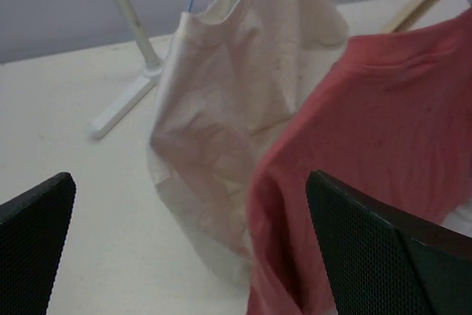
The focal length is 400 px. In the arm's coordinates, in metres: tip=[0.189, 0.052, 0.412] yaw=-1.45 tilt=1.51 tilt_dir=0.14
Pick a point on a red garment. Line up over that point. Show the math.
Red garment: at (401, 118)
Where the gripper would land: (278, 296)
Error right in the picture: about 0.116 m
Error up in the picture: about 0.102 m
Picture right, in the arm's axes = (cos(yaw), sin(yaw)) = (cos(-1.45), sin(-1.45)) = (0.121, -0.993)
Picture up, in the arm's axes = (-sin(yaw), cos(yaw)) = (0.993, 0.121)
Move = error right * picture right + error up * picture up = 0.116 * (0.121, -0.993) + 0.102 * (0.993, 0.121) = (0.115, -0.103) m
Target = tip + move = (0.189, 0.052) + (0.115, -0.103) = (0.304, -0.051) m
Length of the move = sqrt(0.115^2 + (-0.103)^2) = 0.154 m
Already lined up (within 0.02 m)? 0.154 >= 0.02, so no
